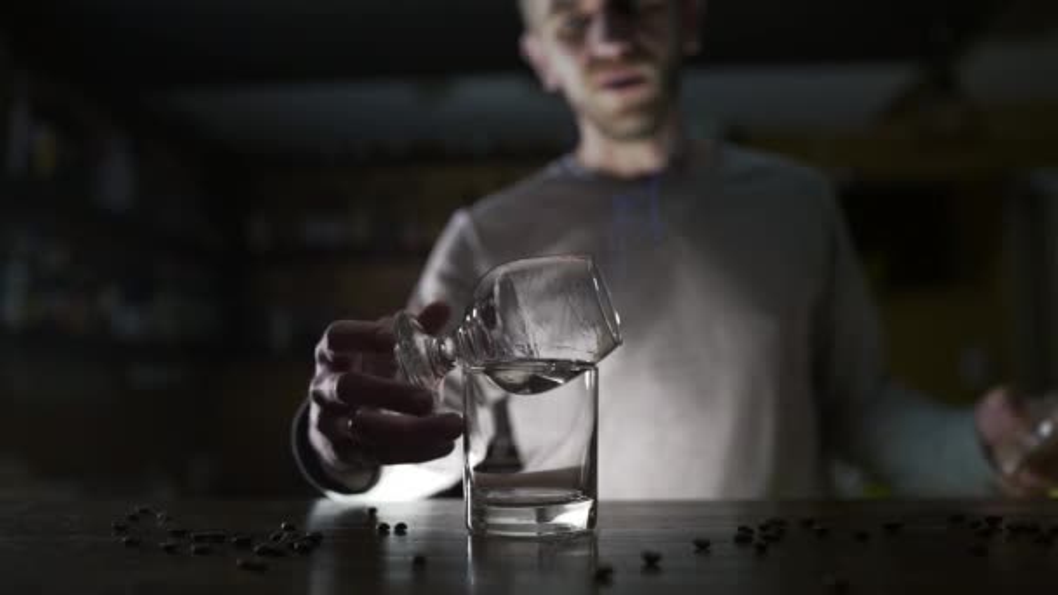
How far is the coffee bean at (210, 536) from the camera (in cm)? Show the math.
Endpoints: (191, 537), (228, 537)
Physical size ≈ 2.5 cm
Size in the image = 228 − 191 = 37 px
Focal length ≈ 990 px
Distance from the camera = focal length × physical size / size in the image = 990 × 2.5 / 37 = 66.9 cm
